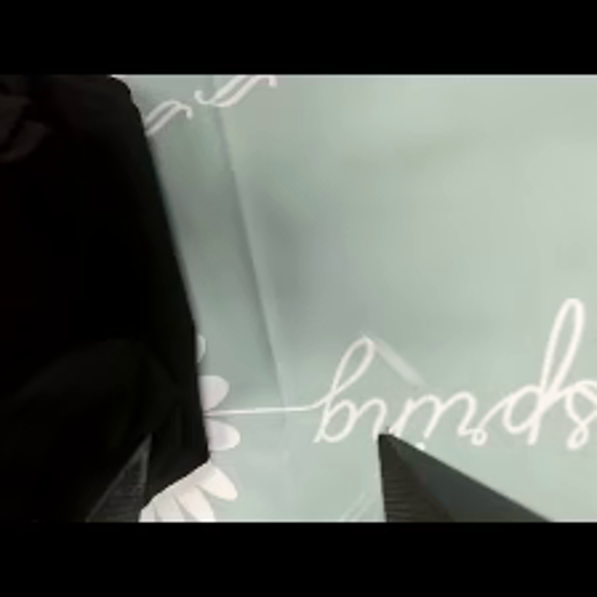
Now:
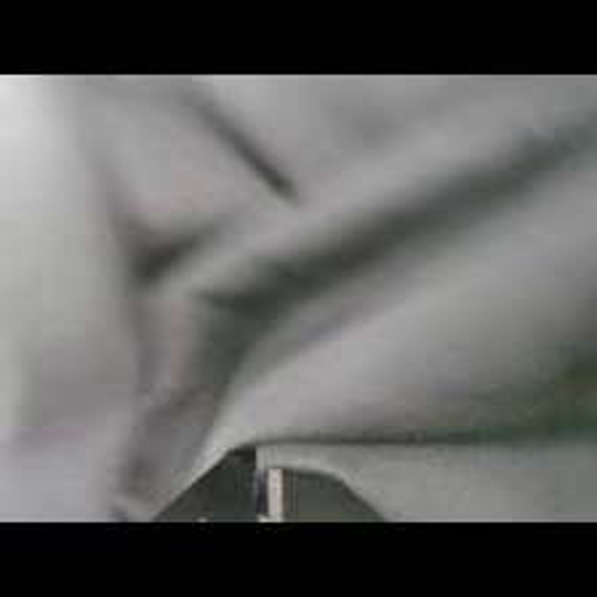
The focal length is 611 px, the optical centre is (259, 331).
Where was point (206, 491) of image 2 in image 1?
on the gripper
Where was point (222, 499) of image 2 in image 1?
on the gripper
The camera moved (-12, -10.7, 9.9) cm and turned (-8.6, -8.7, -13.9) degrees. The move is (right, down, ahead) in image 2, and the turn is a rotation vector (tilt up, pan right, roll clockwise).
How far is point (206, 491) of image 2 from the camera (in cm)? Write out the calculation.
Match in image 1: it moves with the camera, so can't triangulate
Estimated depth ≈ 14.5 cm
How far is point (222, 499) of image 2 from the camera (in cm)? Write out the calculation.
Match in image 1: it moves with the camera, so can't triangulate
Estimated depth ≈ 14.1 cm
